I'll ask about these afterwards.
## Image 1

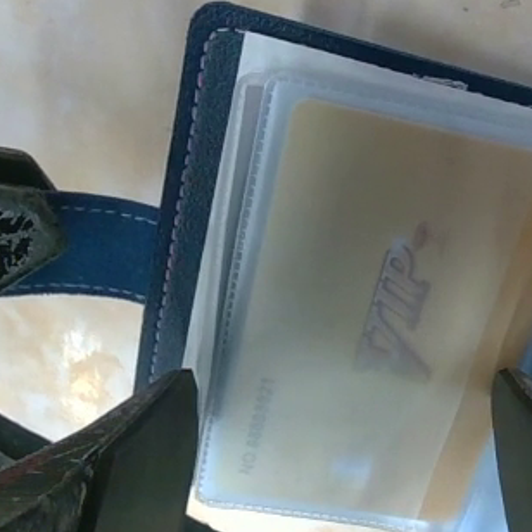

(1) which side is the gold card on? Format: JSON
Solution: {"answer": "right"}
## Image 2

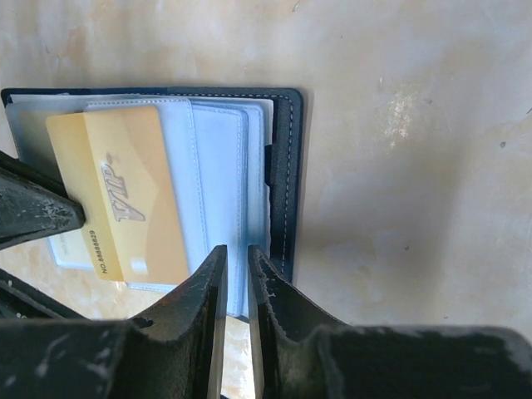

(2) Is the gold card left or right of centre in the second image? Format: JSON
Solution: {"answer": "left"}
